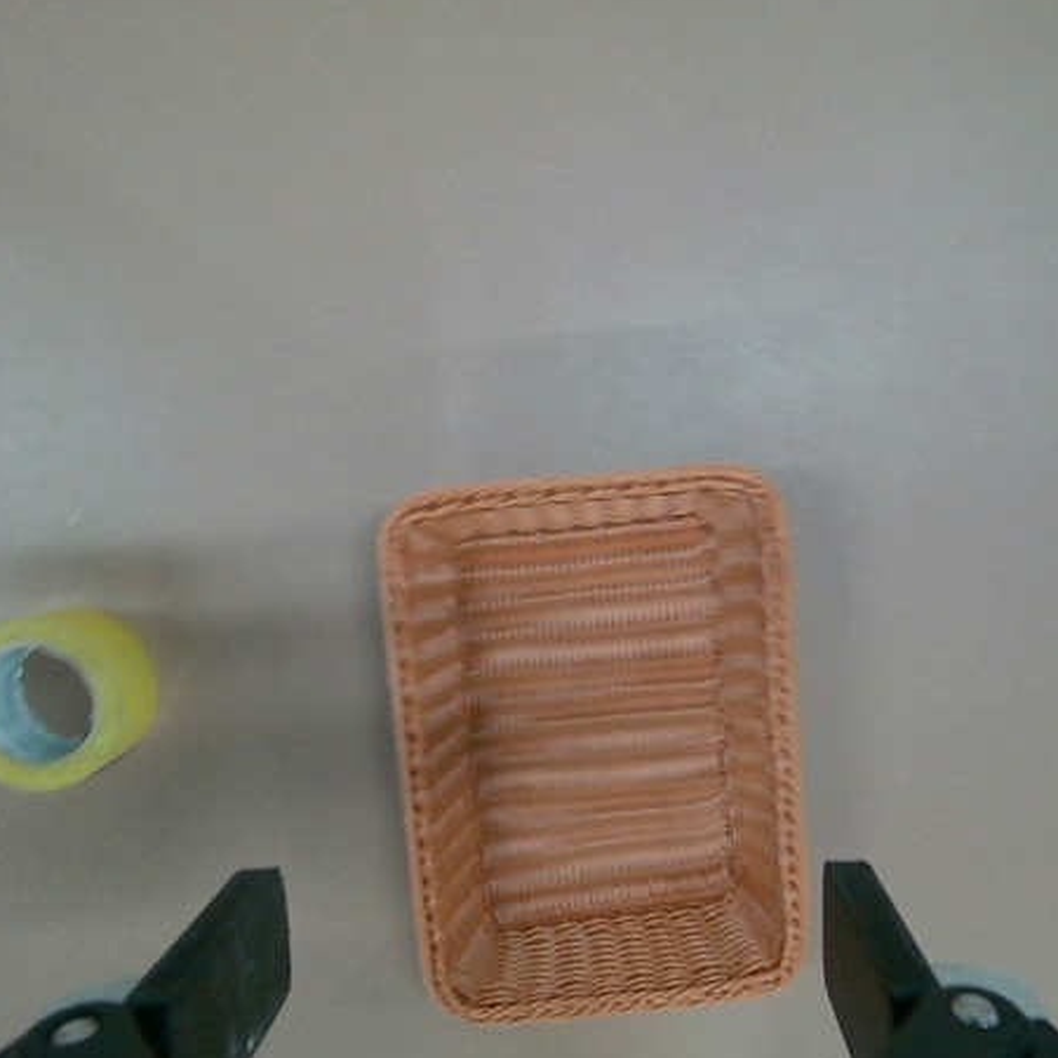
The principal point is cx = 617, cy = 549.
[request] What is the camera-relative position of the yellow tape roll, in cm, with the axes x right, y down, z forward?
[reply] [-38.7, 12.4, 57.2]
